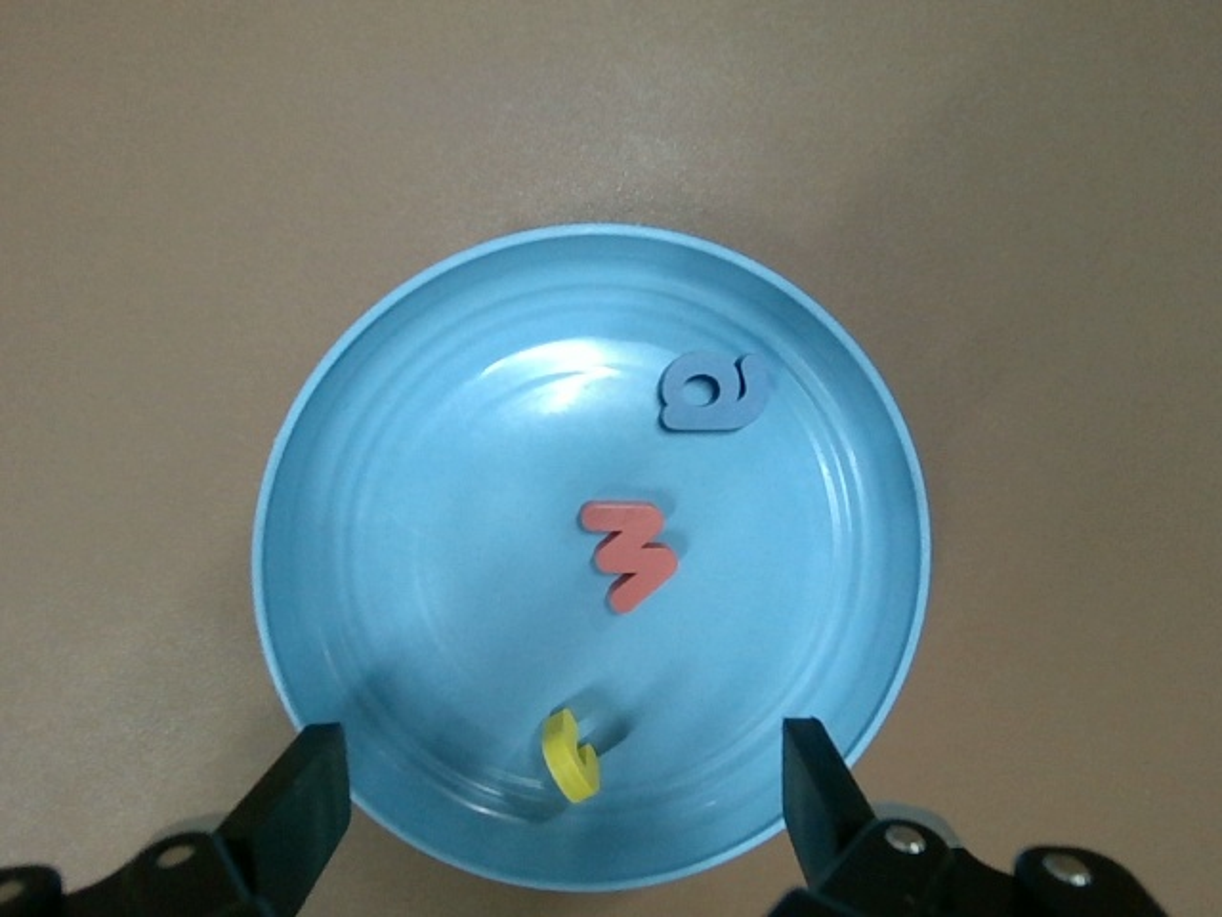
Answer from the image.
> Please state how far the yellow letter seen at column 571, row 753 has to travel left/right, up/down and forward/back, in directions relative to the camera, to get to the red letter seen at column 631, row 554. Use centimeters. No need to be exact. Use signs: + is right and down and forward.
2, -6, 1
> Considering only the image's vertical axis, to reach the red letter seen at column 631, row 554, which way does the blue letter seen at column 713, row 392 need to move?
down
